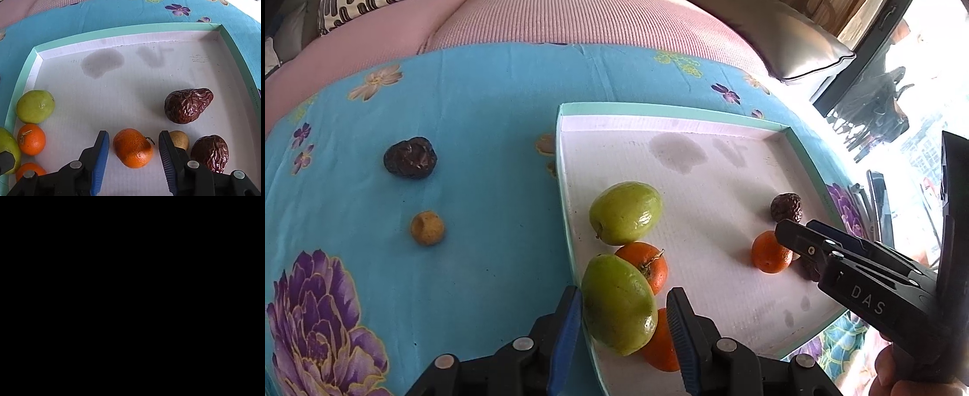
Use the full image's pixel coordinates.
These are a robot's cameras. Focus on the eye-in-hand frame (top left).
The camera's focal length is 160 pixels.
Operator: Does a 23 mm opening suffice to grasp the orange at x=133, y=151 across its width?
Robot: No.
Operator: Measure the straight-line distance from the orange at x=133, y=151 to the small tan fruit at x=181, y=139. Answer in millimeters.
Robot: About 42 mm.
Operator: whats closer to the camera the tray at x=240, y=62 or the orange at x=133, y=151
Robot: The orange.
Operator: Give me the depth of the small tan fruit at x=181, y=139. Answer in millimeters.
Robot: About 126 mm.
